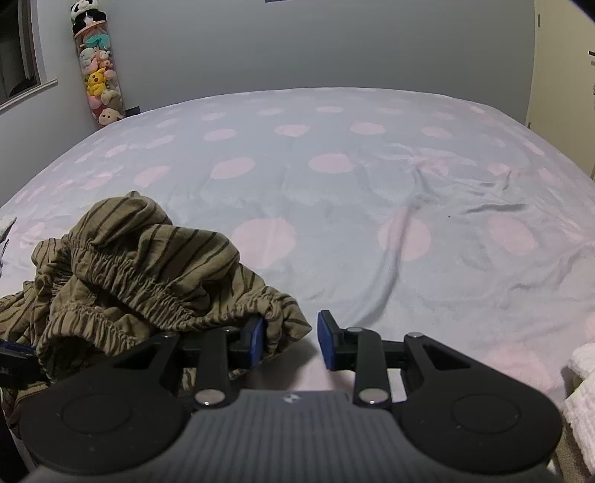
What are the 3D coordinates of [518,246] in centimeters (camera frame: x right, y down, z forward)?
(24.6, -0.3, 23.2)

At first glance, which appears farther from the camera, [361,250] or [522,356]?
[361,250]

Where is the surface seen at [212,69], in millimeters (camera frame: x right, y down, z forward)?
(-547, -1175, 1465)

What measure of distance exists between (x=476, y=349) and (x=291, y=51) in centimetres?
169.9

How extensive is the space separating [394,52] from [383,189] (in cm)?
142.8

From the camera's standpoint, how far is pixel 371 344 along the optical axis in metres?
0.085

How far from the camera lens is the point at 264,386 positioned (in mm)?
162

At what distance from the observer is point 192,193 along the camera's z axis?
351 millimetres

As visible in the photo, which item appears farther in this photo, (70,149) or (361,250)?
(70,149)

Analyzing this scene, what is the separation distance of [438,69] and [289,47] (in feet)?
2.880

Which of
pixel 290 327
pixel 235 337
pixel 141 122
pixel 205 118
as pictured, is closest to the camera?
pixel 235 337

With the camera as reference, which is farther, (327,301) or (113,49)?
(113,49)

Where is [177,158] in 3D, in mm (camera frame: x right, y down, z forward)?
(-219, -167, 456)

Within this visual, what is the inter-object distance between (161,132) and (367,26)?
4.305ft

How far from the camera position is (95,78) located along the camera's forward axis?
1.472 meters

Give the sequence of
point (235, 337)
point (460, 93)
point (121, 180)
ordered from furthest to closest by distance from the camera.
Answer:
point (460, 93), point (121, 180), point (235, 337)

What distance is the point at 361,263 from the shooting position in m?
0.237

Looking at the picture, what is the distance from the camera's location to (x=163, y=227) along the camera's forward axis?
0.482 ft

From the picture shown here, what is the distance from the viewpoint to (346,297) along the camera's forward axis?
0.212 m

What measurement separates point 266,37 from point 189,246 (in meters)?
1.697

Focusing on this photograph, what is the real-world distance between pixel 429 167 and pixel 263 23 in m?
1.542

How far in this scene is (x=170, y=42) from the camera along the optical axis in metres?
1.369

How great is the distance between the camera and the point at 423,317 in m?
0.190
